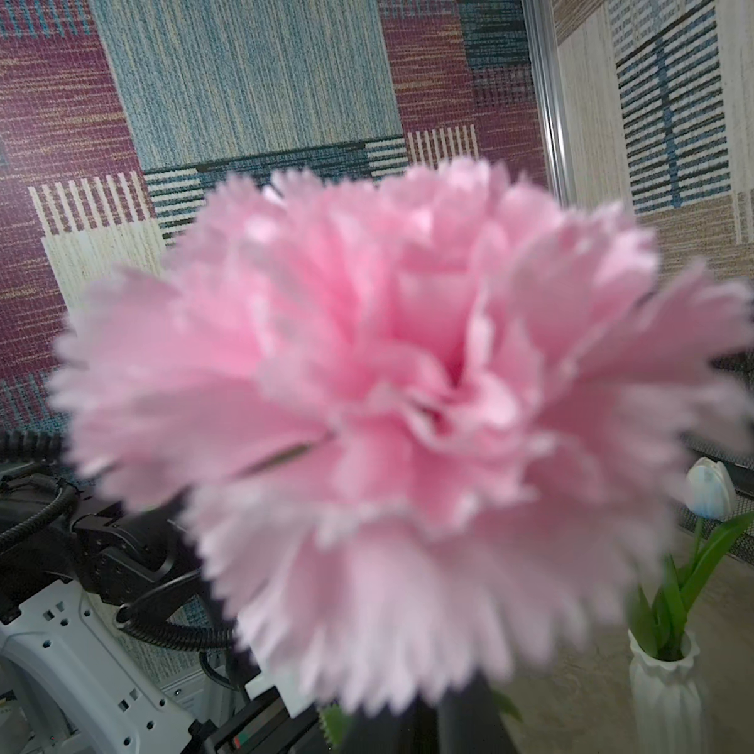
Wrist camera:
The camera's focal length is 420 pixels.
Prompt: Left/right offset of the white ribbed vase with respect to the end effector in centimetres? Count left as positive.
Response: -19.4

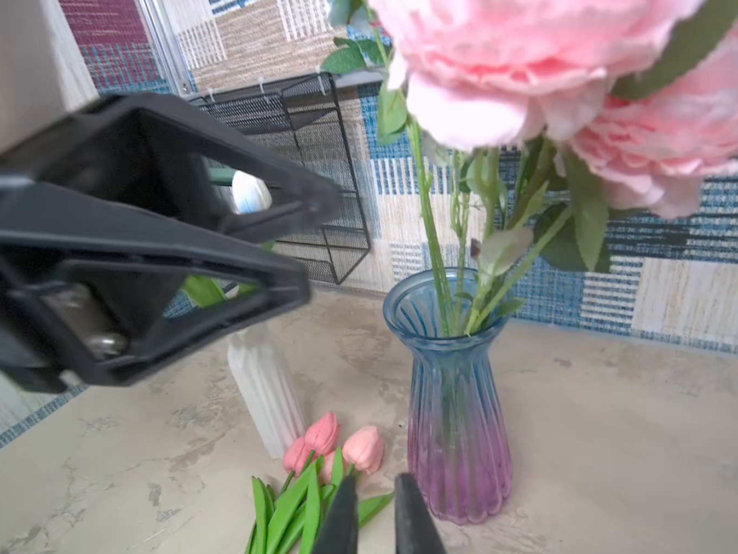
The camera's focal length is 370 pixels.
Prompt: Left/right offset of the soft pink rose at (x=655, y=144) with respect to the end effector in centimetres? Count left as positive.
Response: -9.3

